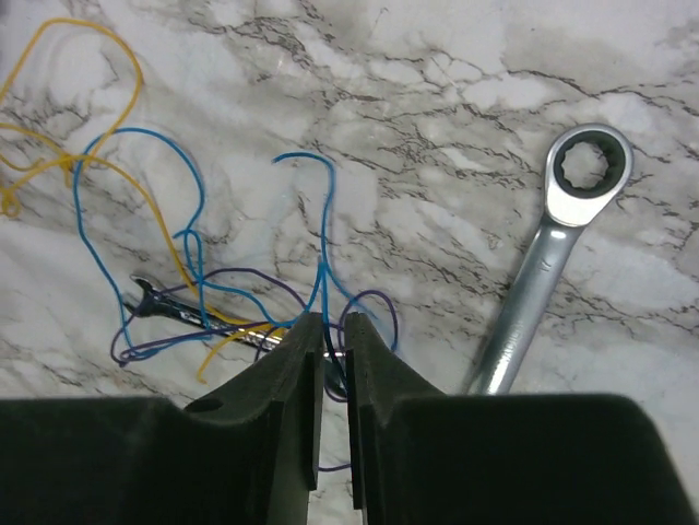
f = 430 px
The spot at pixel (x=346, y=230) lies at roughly 20.7 cm from the camera.
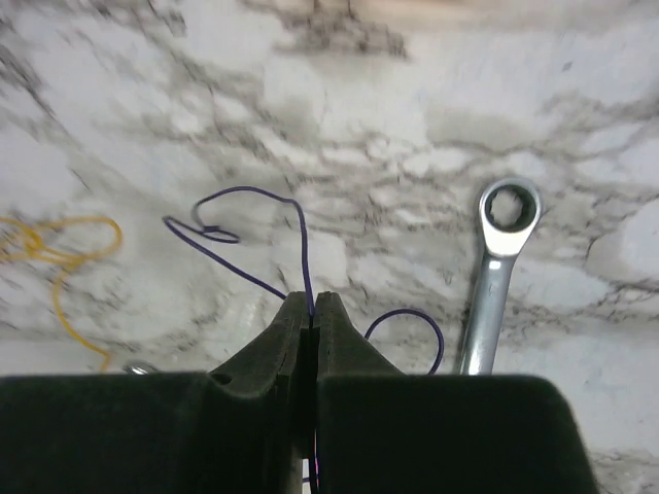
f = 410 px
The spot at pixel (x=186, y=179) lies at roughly 22.5 cm from the camera.
